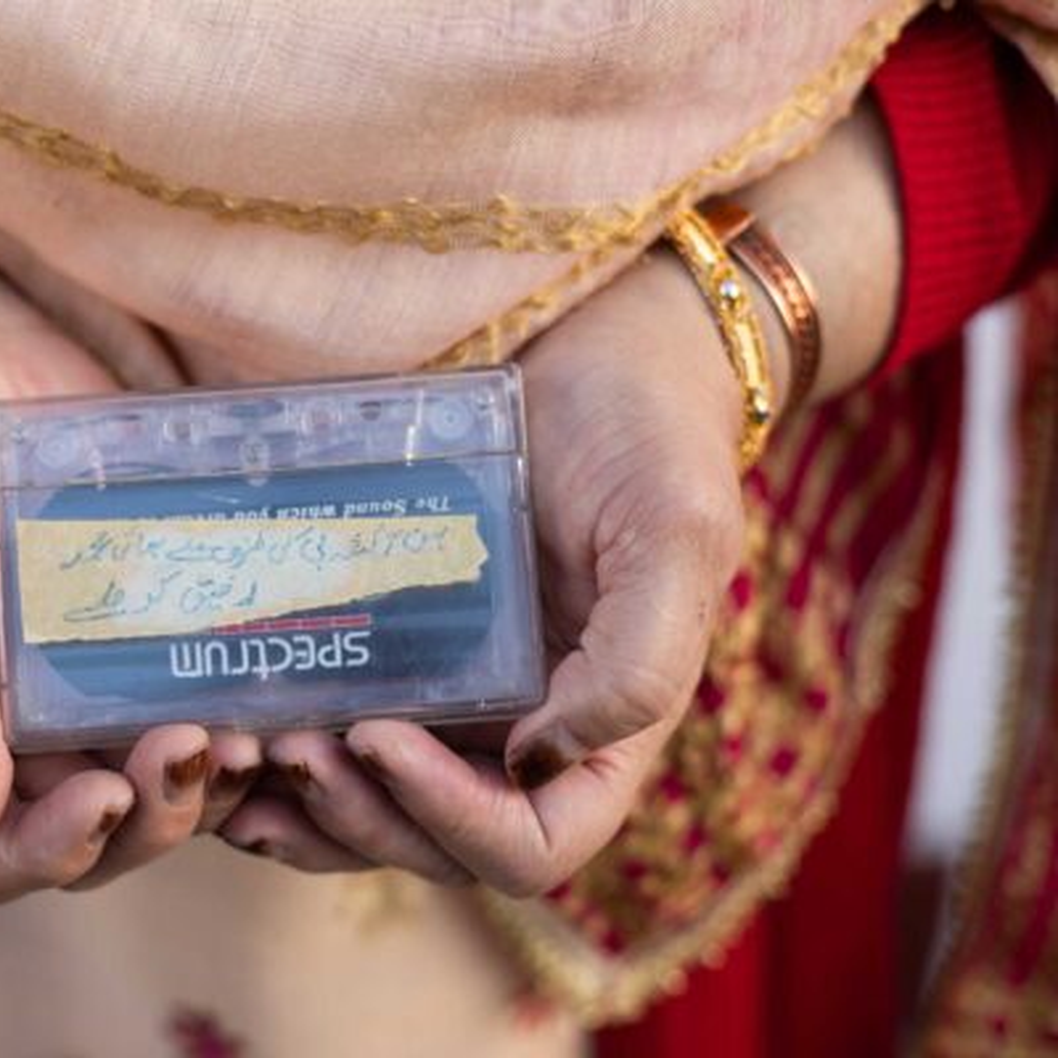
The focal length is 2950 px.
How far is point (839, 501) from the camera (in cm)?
70.1
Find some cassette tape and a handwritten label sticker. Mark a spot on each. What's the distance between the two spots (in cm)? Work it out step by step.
Cassette tape: at (260, 559), depth: about 59.3 cm
Handwritten label sticker: at (223, 567), depth: about 59.3 cm
Difference in the image plane: about 0.8 cm
Depth difference = 59.3 - 59.3 = 0.0 cm
Straight-line distance = sqrt(difference in the image plane^2 + depth difference^2) = sqrt(0.8^2 + 0.0^2) = 0.8 cm
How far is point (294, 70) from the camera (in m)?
0.570
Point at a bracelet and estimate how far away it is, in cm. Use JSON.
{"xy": [728, 324], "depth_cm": 62.1}
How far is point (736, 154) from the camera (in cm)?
60.9
